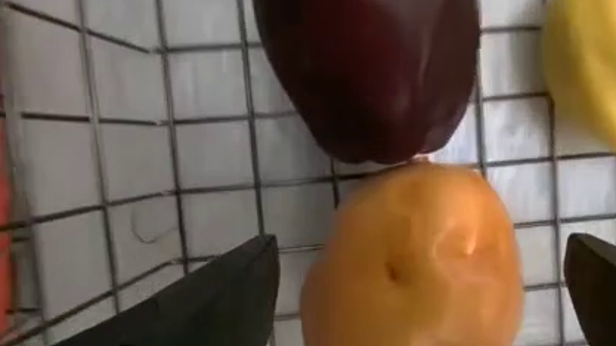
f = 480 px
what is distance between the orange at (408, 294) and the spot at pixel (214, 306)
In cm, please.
6 centimetres
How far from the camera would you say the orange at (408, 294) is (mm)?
121 millimetres
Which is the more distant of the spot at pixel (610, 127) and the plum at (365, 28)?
the spot at pixel (610, 127)
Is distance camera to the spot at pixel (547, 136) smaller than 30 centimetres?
yes
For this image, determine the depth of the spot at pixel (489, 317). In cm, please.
12 centimetres
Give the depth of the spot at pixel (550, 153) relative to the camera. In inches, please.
7 inches
